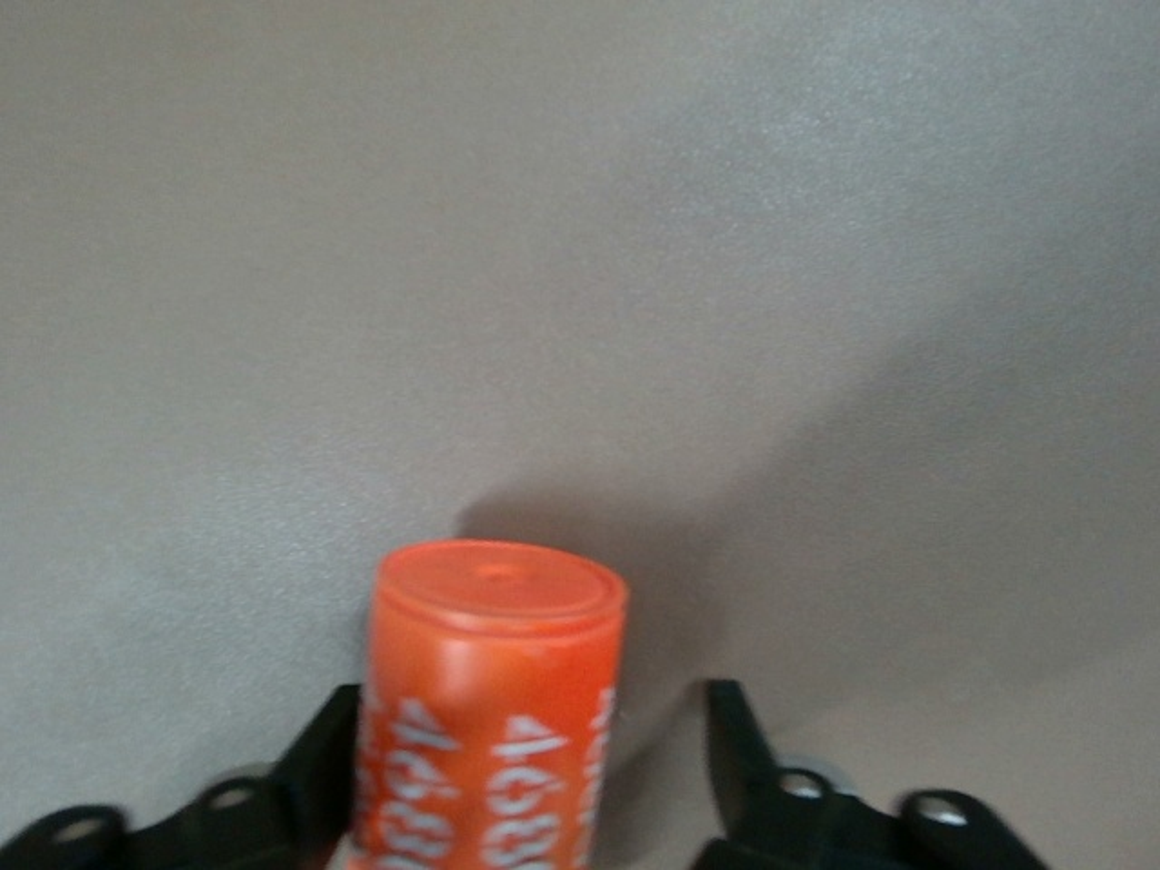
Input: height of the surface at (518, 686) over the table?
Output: about 48 mm
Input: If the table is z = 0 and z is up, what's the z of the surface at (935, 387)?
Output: about 0 mm
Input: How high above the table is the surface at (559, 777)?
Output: about 45 mm
